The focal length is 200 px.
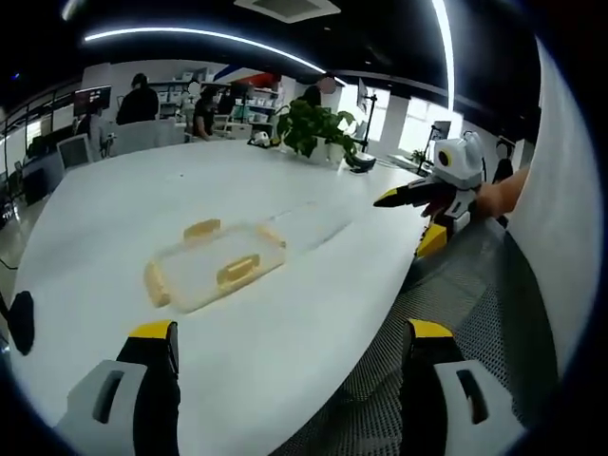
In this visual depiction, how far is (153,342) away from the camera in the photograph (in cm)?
6.5

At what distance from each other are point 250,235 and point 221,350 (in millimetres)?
199

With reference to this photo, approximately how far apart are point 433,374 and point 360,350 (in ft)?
0.480

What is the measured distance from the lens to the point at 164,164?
0.599 meters

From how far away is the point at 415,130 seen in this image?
412.2cm

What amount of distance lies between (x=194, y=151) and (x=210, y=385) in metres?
0.947

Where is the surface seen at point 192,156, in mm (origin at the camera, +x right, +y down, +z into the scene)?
(-456, -313, 722)

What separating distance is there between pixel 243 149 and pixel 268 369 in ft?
3.202

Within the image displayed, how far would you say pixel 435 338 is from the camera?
0.074 meters

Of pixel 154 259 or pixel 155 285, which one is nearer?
pixel 155 285

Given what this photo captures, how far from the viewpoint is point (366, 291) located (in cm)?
26.2

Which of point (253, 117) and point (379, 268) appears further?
point (253, 117)

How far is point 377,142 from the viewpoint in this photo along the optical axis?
4.701m

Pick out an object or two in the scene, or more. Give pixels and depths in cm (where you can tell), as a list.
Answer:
- white table (143, 199): 36.1 cm
- potted plant (313, 128): 77.2 cm
- clear plastic container (215, 263)

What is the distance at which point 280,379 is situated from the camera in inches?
5.70

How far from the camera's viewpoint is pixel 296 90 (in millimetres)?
4274

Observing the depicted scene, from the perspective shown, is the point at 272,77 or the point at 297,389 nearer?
the point at 297,389

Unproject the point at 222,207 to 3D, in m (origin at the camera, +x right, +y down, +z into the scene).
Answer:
(-0.159, -0.047, 0.390)
